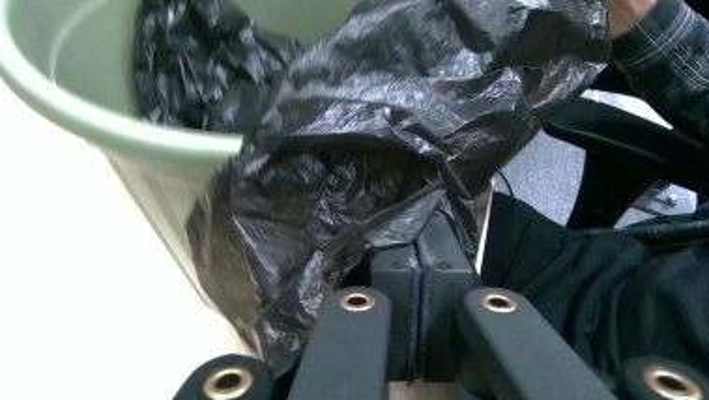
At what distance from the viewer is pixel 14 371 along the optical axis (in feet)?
0.843

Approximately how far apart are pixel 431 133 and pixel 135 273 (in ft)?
0.928

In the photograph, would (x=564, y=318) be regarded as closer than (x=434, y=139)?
No

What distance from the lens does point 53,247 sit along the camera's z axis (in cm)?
31.4

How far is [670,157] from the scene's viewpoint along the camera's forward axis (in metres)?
0.487

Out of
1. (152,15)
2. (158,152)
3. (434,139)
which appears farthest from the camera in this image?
(152,15)

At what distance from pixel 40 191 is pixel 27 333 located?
5.05 inches

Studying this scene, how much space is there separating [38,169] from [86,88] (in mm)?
195

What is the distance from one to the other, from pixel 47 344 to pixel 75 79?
17.7cm

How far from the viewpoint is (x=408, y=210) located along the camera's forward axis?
0.096 m

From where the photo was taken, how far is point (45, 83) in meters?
0.144

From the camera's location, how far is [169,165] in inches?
5.35

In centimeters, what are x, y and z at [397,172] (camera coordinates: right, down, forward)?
(1.2, -0.7, 10.8)

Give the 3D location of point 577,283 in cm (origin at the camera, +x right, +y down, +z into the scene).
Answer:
(24.2, 9.0, 42.9)

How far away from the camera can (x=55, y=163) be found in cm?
36.5

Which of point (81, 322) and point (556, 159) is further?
point (556, 159)

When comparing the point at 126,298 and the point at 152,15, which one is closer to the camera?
the point at 152,15

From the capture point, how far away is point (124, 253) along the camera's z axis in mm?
316

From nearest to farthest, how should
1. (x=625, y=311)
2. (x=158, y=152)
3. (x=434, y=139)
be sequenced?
(x=434, y=139)
(x=158, y=152)
(x=625, y=311)

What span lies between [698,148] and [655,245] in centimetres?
16.4

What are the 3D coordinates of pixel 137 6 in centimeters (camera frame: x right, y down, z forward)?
(-12.9, -11.5, 24.7)

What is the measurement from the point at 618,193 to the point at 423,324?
60.6cm

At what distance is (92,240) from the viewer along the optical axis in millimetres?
321
